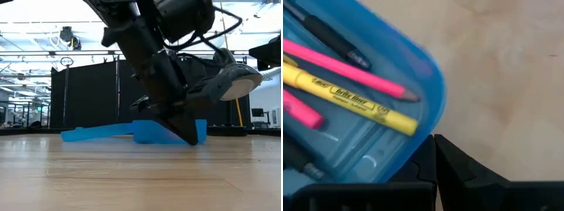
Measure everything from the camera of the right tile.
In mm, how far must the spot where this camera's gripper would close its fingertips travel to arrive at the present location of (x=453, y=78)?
43

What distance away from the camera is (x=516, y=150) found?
11.1 cm

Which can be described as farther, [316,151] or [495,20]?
[495,20]

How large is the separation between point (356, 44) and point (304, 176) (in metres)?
0.084

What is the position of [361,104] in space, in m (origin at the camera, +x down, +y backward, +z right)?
(0.000, -0.102, -0.034)

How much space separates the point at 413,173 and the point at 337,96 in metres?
0.065

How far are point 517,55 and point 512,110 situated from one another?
0.040 meters

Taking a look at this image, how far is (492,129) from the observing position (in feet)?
0.375

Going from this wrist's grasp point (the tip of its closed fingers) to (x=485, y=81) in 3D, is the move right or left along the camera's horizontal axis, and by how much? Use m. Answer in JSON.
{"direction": "right", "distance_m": 0.035}

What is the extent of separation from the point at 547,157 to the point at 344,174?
0.379 ft

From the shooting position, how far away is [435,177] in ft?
0.206

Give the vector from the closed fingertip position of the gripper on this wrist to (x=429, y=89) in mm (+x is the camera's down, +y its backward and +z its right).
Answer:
(-29, -3, -1)

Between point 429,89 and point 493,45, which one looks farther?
point 493,45

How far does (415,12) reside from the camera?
137 millimetres

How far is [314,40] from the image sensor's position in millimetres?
120

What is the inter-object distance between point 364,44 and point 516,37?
10.5cm

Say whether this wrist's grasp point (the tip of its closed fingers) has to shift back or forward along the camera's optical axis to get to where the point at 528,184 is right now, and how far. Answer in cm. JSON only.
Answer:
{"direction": "back", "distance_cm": 7.4}

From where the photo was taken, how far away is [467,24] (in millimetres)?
137

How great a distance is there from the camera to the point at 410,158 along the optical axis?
0.075m

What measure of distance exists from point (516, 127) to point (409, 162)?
7.5cm

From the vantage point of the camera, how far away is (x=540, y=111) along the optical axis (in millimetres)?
120

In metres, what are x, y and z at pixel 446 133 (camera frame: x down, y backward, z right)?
(0.017, -0.112, 0.013)

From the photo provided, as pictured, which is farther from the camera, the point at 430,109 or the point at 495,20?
the point at 495,20

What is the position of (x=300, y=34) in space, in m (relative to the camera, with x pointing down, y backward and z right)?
(-0.047, -0.121, -0.082)

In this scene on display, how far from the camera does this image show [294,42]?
4.69 inches
